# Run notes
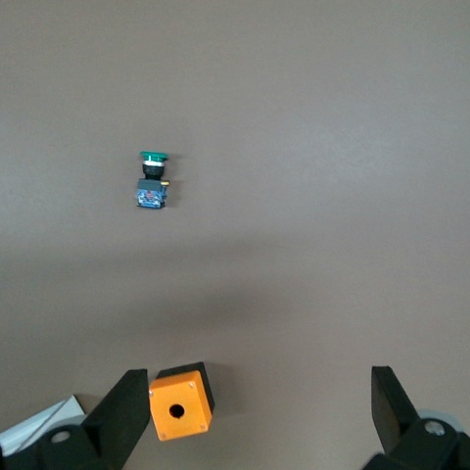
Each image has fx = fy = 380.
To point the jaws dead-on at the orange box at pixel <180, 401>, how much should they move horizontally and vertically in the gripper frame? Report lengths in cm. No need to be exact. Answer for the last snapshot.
left 13 and down 22

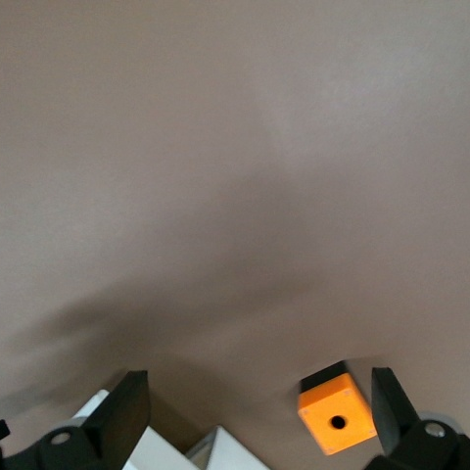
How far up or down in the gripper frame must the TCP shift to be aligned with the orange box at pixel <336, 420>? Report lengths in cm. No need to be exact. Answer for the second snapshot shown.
down 22

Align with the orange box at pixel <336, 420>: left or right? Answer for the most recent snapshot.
right

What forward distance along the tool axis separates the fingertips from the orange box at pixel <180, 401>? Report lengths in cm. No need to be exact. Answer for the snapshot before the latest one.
35

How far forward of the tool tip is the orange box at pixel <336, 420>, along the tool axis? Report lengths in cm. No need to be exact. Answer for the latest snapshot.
30

